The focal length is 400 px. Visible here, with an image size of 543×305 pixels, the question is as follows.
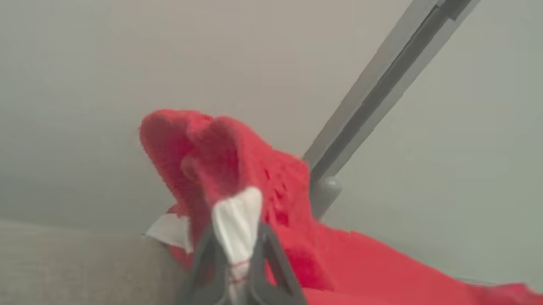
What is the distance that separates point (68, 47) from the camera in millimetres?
349

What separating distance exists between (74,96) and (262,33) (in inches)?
7.41

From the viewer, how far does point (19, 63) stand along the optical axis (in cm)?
34.3

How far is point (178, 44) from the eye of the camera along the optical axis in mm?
377

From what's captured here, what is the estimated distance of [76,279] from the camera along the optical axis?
0.15 metres

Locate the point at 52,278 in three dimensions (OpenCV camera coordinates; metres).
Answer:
(-0.087, 0.049, 0.148)

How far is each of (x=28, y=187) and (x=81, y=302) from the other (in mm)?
334

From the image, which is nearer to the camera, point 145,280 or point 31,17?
point 145,280

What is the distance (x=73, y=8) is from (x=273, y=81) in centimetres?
19.7

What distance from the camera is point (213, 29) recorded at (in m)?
0.38

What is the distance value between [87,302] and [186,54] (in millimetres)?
282

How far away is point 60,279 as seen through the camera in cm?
14.9

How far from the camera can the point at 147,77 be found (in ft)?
1.27

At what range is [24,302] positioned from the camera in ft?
0.44

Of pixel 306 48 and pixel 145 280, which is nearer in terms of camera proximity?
pixel 145 280

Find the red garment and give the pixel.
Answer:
(418, 295)

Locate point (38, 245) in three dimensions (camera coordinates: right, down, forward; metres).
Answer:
(-0.098, 0.039, 0.158)
